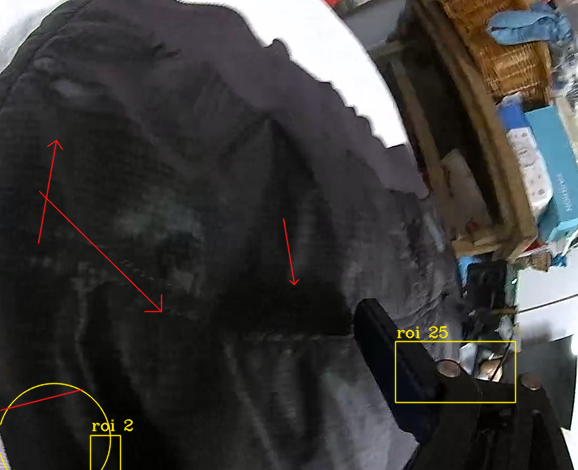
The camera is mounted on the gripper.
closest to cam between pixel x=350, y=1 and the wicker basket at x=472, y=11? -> The wicker basket at x=472, y=11
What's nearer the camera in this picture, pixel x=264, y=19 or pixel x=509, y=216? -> Pixel x=264, y=19
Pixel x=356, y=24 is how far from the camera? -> 92.6 centimeters
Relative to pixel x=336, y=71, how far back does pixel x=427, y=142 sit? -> 48.5 centimeters
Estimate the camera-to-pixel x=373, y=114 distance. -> 54.5 centimeters
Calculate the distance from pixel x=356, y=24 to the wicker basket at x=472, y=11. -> 46.0 centimeters
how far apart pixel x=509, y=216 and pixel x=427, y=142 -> 42.2 centimeters
